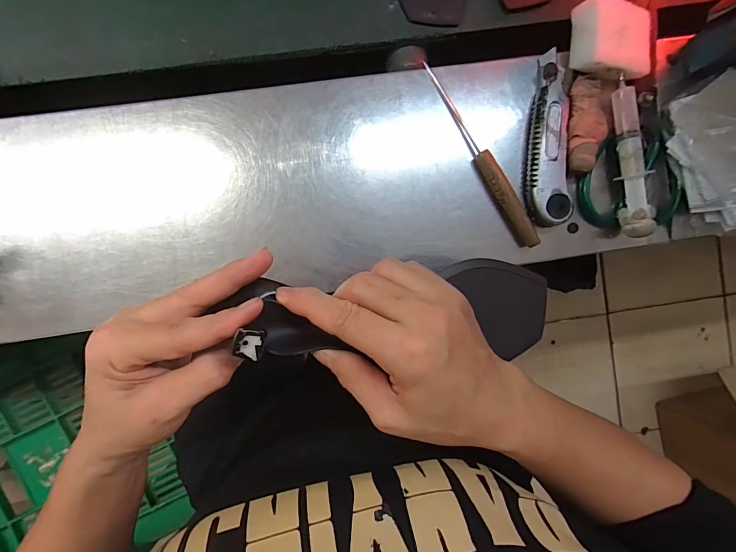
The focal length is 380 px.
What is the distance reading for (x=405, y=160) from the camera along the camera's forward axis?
361 millimetres

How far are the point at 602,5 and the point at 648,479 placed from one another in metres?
0.381

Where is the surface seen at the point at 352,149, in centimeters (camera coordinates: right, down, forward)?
(-1.5, -11.9, 35.7)

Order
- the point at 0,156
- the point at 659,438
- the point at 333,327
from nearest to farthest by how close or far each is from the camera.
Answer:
1. the point at 333,327
2. the point at 0,156
3. the point at 659,438

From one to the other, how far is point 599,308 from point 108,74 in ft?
4.567

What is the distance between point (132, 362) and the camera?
20.1 centimetres

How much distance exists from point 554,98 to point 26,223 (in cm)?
49.4

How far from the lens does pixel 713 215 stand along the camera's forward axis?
0.382 m

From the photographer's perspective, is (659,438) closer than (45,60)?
No

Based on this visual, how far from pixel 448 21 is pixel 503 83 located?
0.084 metres

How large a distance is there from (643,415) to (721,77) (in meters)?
1.280

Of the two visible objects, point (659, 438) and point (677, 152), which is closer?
point (677, 152)

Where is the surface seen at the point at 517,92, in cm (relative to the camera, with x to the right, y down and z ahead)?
(14.6, -18.0, 37.2)

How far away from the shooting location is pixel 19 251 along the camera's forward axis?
1.126 feet

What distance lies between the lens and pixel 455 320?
8.03 inches

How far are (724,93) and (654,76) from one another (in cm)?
6.0

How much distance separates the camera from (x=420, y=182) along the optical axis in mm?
361

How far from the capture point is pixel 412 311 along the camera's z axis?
20.2cm

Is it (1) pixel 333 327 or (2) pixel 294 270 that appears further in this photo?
(2) pixel 294 270

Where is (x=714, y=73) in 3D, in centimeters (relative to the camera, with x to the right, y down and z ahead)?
(32.7, -19.1, 35.8)

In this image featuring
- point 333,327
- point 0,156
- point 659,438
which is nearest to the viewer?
point 333,327

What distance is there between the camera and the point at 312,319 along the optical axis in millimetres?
210

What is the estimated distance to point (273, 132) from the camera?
1.162 ft
